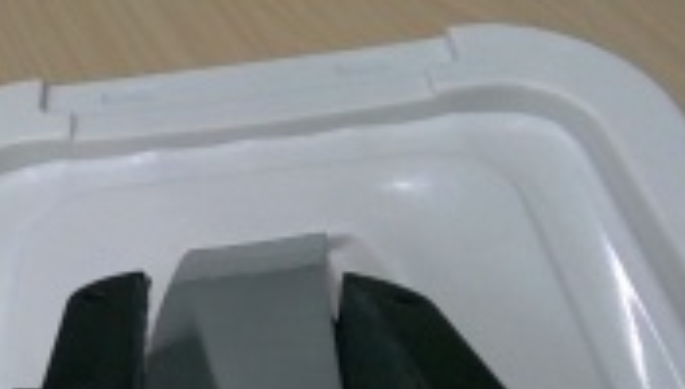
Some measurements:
point-to-point distance the spot at pixel column 406, row 383–the spot at pixel column 679, row 1 (mm): 384
depth order the spot at pixel column 679, row 1 vs the spot at pixel column 79, row 387 - farther: spot at pixel column 679, row 1
the spot at pixel column 406, row 383 distance from viewpoint (mm): 79
depth reading for the spot at pixel column 44, row 48 (mm): 410
the spot at pixel column 44, row 48 to the spot at pixel column 79, row 387 dist (mm): 371
